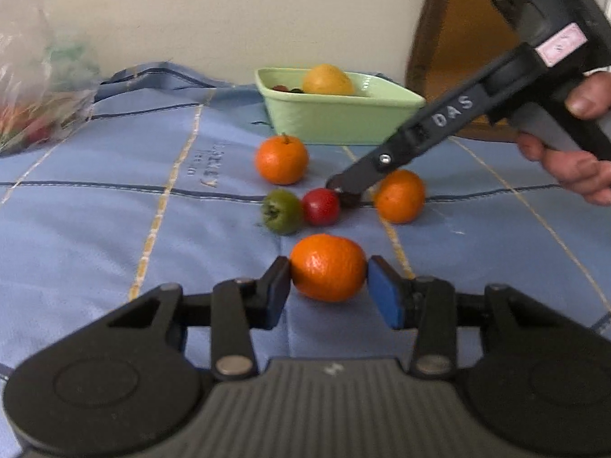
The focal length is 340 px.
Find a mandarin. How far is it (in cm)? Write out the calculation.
Position in the image: (327, 267)
Edge pixels: (290, 262), (366, 274)
Apparent span = sqrt((366 - 290)^2 + (274 - 262)^2) = 77 px
Real span ≈ 3.4 cm
Depth = focal length * real span / apparent span = 340 * 3.4 / 77 = 15.0 cm
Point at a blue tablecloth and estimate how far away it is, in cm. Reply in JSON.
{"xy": [76, 228], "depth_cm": 17.3}
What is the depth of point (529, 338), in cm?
6.0
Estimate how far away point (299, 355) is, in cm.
13.8
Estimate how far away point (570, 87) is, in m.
0.149
